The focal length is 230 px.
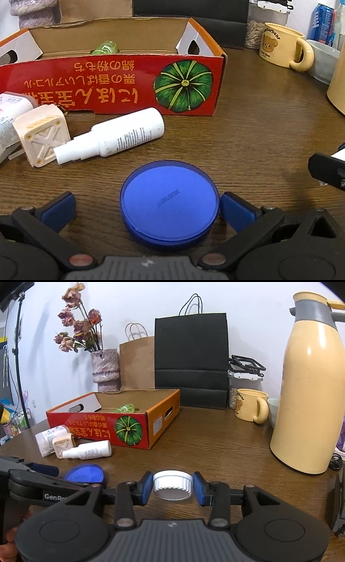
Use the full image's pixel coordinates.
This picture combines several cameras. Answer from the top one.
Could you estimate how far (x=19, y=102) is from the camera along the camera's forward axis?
0.181 meters

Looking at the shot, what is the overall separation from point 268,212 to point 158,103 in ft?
0.558

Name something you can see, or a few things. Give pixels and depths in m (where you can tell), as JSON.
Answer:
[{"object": "blue round lid", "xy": [169, 205], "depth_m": 0.144}, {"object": "green bottle", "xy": [104, 48]}, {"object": "white spray bottle", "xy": [116, 136], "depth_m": 0.181}, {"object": "beige cube-ish block", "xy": [42, 136], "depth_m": 0.164}, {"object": "wooden table", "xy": [256, 124], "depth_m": 0.251}, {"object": "red cardboard box", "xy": [95, 84], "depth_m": 0.215}]

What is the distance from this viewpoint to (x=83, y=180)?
17.1 centimetres

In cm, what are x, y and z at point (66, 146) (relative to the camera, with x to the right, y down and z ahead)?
(-8.5, 0.5, 16.9)

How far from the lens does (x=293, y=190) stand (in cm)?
17.8

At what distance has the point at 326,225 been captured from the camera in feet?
0.257

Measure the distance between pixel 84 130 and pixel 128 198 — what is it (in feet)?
0.349

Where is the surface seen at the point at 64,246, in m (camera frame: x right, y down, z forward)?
(-0.035, 0.036, 0.063)

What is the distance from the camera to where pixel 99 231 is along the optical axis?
5.48 inches

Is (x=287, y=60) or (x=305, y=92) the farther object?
(x=287, y=60)

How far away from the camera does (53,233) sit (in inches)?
2.74

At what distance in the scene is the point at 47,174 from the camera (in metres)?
0.171

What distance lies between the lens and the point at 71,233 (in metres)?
0.134

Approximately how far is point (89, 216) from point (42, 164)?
0.229ft

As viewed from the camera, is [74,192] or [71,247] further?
[74,192]

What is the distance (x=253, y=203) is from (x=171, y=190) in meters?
0.068

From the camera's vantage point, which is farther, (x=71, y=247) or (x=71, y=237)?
(x=71, y=237)
